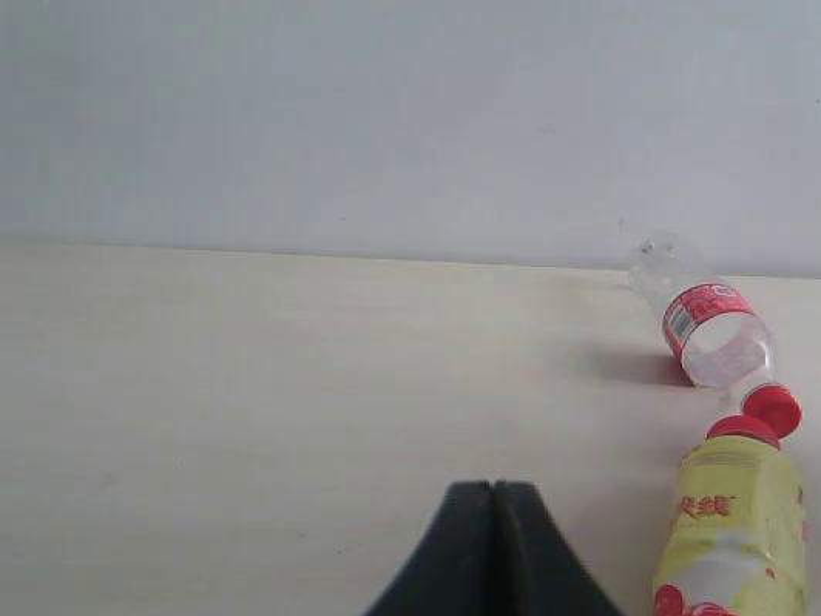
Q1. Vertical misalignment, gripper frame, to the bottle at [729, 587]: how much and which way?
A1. Jog 127 millimetres down.

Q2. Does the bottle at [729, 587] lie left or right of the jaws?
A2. Right, judging by the image.

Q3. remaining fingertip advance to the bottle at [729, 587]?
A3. Estimated 147 millimetres.

